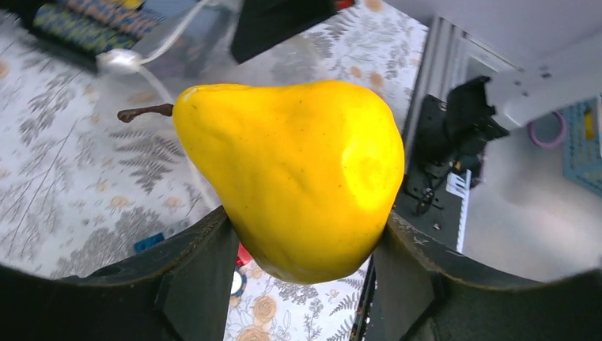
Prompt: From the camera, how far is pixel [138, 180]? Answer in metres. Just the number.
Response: 0.412

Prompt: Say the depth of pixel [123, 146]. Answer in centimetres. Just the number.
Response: 42.1

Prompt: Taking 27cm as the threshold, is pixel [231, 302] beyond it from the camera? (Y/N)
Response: Y.

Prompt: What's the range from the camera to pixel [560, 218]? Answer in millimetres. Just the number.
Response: 605

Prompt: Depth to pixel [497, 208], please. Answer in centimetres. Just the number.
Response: 56.5

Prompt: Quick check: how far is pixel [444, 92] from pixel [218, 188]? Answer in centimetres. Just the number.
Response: 60.3

